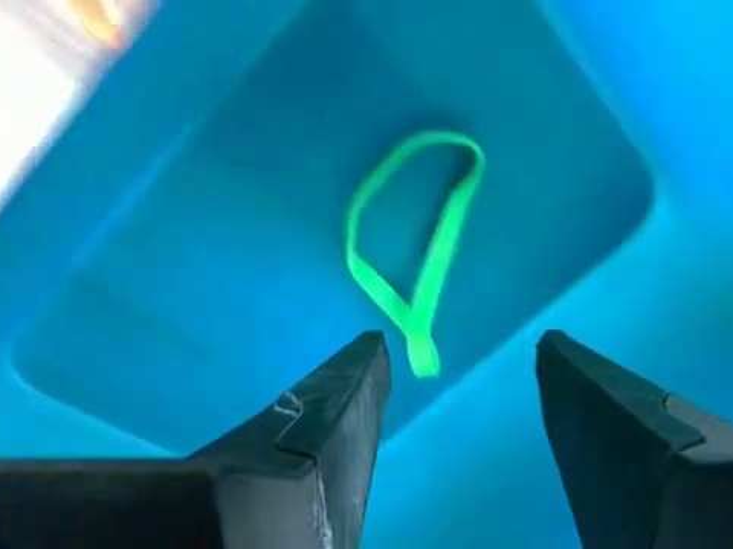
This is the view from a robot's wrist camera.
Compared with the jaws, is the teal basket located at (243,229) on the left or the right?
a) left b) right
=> a) left
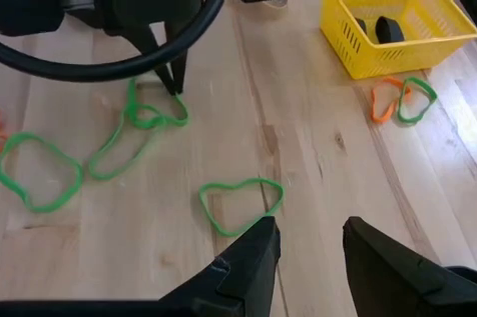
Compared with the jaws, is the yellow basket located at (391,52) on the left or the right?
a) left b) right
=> b) right
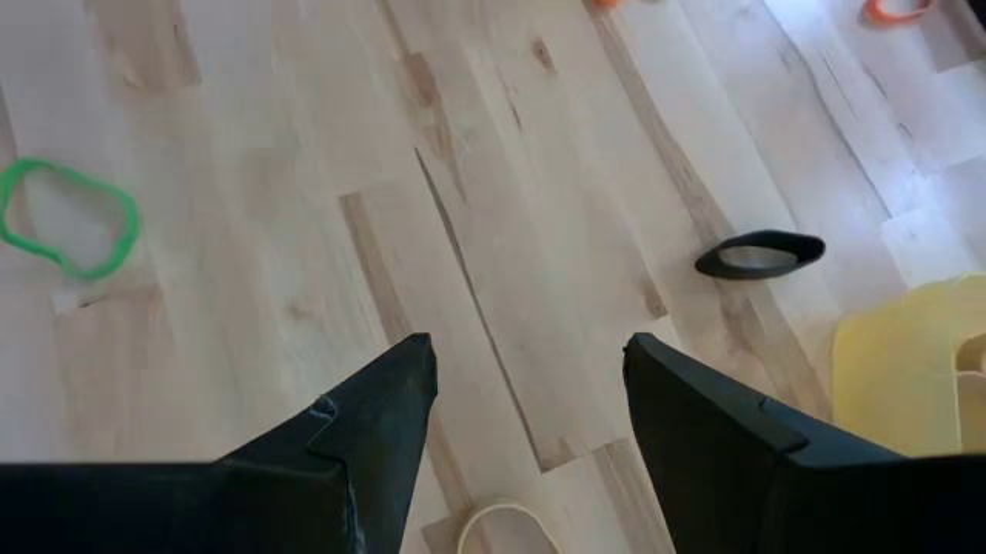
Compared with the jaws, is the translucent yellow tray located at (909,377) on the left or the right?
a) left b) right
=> b) right
